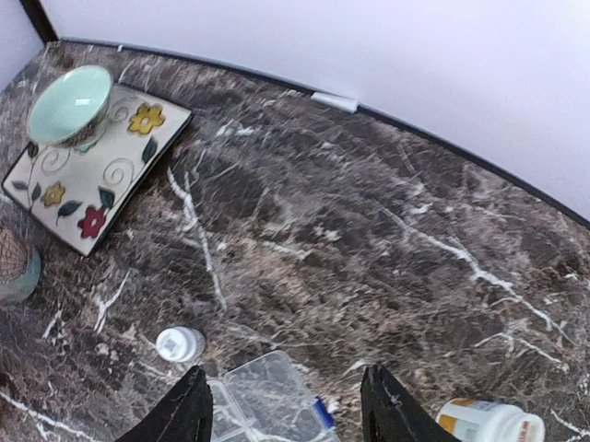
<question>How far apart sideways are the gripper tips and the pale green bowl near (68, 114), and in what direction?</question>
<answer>27.1 cm left</answer>
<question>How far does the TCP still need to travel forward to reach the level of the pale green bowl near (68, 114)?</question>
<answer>27.6 cm</answer>
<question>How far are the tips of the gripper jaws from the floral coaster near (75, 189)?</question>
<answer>34.0 cm</answer>
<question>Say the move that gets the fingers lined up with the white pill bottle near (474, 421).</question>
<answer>15.0 cm right, then 13.8 cm down</answer>
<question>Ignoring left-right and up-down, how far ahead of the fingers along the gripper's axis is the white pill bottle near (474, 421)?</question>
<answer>3.9 cm</answer>
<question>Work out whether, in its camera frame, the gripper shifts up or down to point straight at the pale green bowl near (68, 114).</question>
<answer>Up</answer>
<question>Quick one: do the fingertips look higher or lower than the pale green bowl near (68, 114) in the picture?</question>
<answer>Lower</answer>
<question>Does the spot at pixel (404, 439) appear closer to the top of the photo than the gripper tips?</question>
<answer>No</answer>
